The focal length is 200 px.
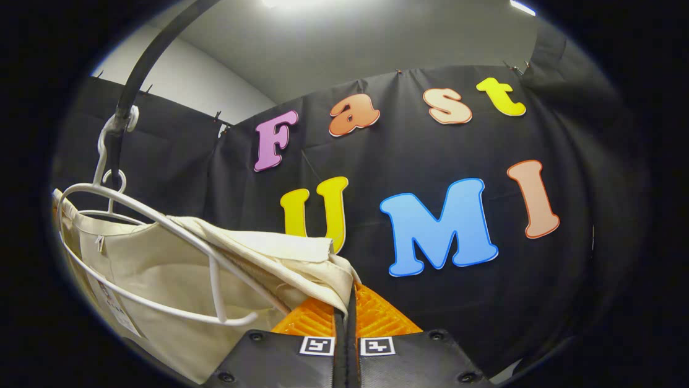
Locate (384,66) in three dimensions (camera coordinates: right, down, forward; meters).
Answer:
(0.498, -1.859, 1.988)

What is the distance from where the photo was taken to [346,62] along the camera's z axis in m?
1.938

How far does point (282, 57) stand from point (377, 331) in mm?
2681

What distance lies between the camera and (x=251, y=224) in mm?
774

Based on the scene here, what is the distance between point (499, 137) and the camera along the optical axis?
0.501m

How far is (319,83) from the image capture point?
2.277 metres

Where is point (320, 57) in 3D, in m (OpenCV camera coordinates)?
(-0.299, -1.870, 1.841)

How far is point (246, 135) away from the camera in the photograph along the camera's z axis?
3.241 ft

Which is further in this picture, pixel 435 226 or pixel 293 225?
pixel 293 225

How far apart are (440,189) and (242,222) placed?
794 mm

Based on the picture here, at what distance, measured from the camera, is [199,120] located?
92.6 centimetres

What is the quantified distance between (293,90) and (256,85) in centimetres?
54.9

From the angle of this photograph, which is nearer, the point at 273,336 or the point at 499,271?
the point at 273,336

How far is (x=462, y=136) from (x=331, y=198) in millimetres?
525

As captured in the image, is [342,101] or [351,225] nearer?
[351,225]

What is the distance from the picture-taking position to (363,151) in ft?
2.287

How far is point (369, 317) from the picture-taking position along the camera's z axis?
0.088m
